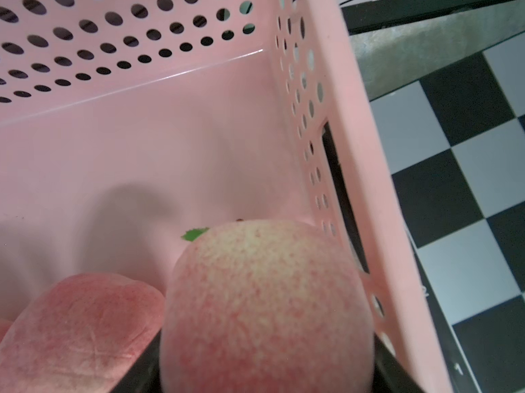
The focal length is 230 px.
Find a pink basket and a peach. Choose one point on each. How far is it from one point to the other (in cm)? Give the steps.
Pink basket: at (136, 113), depth: about 17.1 cm
Peach: at (267, 326), depth: about 5.8 cm
Offset across the image: about 13.0 cm
Depth offset = 17.1 - 5.8 = 11.3 cm
Straight-line distance = sqrt(offset across the image^2 + depth offset^2) = sqrt(13.0^2 + 11.3^2) = 17.2 cm
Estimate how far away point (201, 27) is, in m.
0.143
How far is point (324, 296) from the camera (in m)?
0.063
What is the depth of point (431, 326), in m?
0.078
